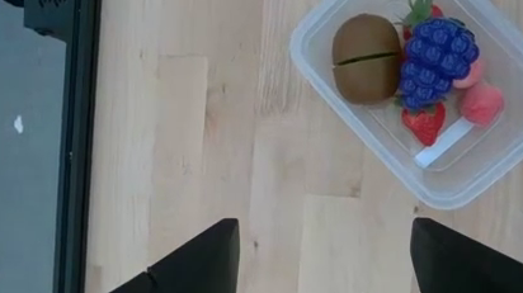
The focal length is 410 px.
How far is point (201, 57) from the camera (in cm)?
36.6
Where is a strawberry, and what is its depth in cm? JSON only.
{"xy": [424, 121], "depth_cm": 30.0}
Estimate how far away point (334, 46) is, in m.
0.307
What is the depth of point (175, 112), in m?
0.371
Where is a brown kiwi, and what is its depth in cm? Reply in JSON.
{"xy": [366, 39], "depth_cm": 29.2}
